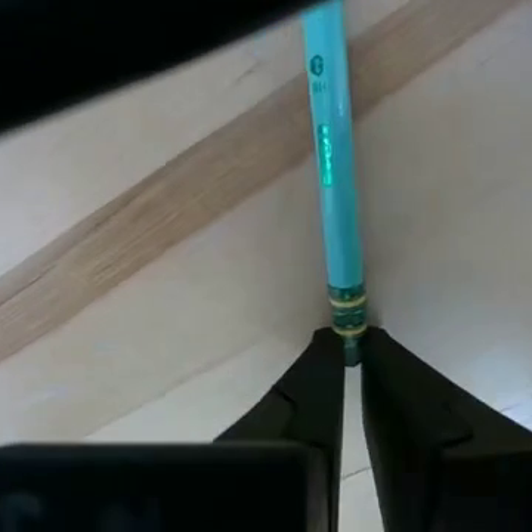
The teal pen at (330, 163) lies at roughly 7.9 cm from the camera.
